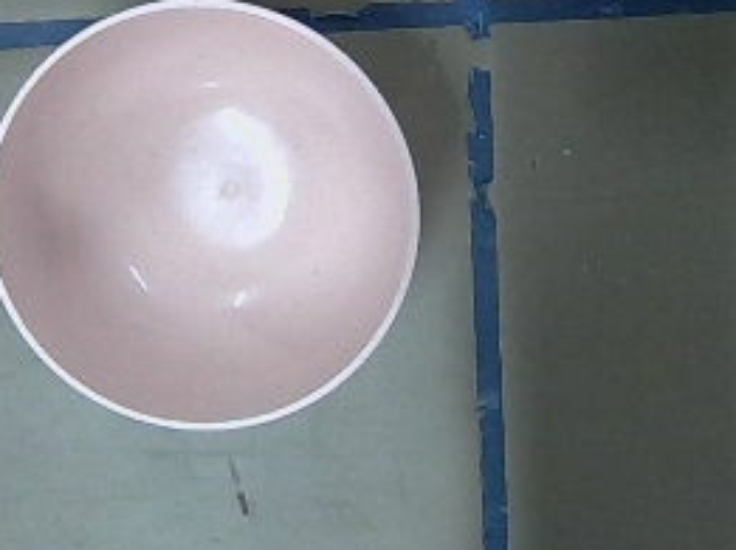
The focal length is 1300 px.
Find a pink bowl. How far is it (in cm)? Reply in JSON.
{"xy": [198, 184], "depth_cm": 50.3}
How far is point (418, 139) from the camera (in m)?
0.507
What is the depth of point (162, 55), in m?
0.477
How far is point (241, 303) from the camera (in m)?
0.506
